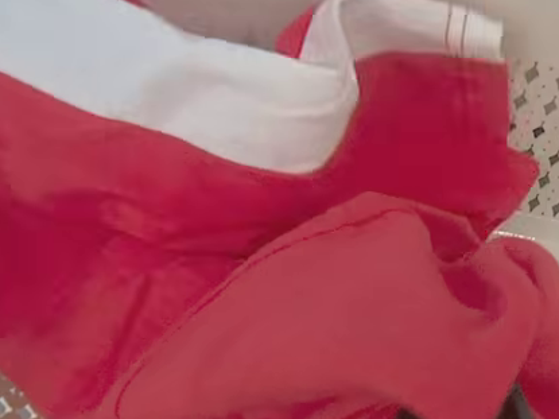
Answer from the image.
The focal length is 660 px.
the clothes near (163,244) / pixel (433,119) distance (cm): 9.5
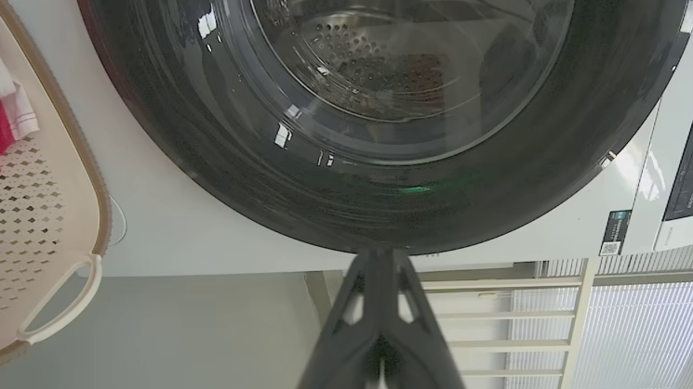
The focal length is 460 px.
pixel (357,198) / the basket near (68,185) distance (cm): 30.9
